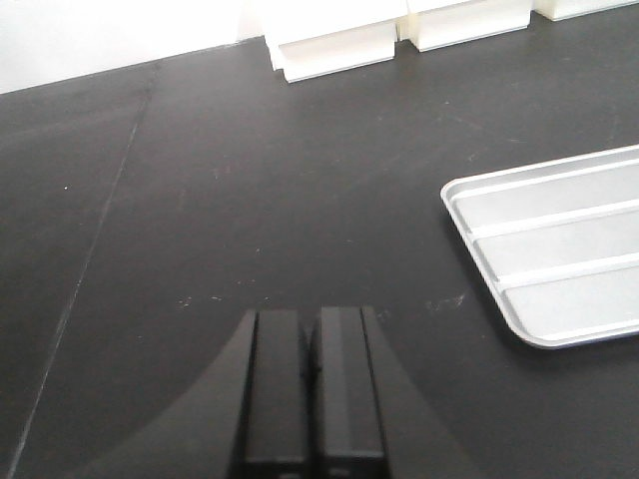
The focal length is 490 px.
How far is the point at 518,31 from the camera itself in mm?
567

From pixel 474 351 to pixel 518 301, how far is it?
4.1cm

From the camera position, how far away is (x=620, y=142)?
36.6 cm

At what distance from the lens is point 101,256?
1.231 feet

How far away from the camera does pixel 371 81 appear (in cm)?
53.5

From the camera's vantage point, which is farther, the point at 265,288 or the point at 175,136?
the point at 175,136

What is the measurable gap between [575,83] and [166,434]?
48.3 centimetres

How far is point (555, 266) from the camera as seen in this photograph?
0.927ft

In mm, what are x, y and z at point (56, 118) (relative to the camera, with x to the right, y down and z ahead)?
(-323, -127, 629)

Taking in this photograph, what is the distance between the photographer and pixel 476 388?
23.5 cm

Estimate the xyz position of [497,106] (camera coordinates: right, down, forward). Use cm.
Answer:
(16.6, -10.0, 44.2)

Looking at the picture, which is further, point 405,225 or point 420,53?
point 420,53

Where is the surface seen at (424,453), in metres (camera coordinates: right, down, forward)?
(0.016, 0.032, 0.068)

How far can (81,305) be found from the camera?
0.334 m

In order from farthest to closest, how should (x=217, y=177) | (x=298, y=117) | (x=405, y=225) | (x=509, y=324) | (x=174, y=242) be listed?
1. (x=298, y=117)
2. (x=217, y=177)
3. (x=174, y=242)
4. (x=405, y=225)
5. (x=509, y=324)

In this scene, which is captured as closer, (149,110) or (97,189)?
(97,189)

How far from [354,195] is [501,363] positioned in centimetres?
17.1

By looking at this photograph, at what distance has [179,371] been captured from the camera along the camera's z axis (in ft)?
0.906

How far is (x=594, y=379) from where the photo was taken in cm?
22.9

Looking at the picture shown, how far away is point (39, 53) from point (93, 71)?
0.245 ft

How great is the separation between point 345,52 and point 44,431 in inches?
18.03

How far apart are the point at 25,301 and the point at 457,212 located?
0.307 metres

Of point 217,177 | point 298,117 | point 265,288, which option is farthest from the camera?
point 298,117
